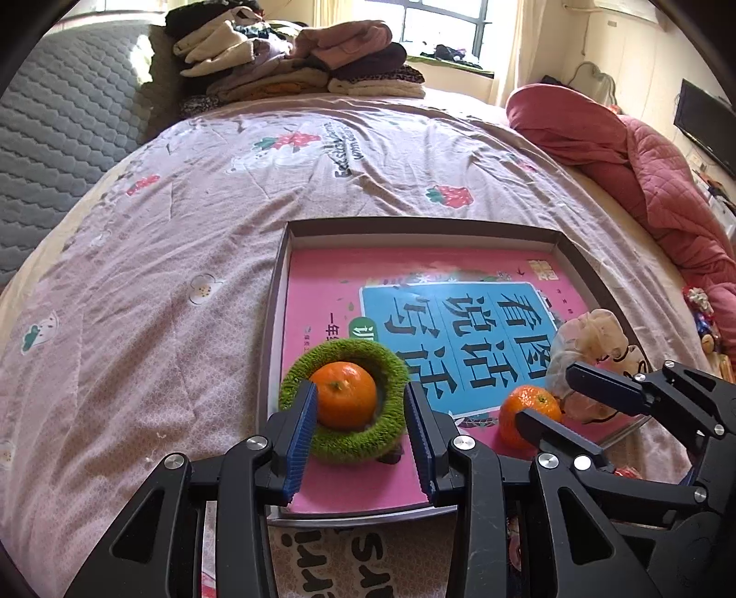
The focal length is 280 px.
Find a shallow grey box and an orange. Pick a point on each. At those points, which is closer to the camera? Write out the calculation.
Shallow grey box: at (414, 224), depth ≈ 25.0 cm
Orange: at (342, 395), depth ≈ 13.9 cm
Compare the depths: 13.9 < 25.0
Closer: orange
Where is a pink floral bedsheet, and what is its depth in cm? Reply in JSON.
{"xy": [183, 229], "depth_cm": 25.7}
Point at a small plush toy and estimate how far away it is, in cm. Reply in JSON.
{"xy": [593, 340], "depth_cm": 15.5}
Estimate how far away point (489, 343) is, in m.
0.195
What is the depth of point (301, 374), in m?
0.151
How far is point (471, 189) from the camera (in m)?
0.354
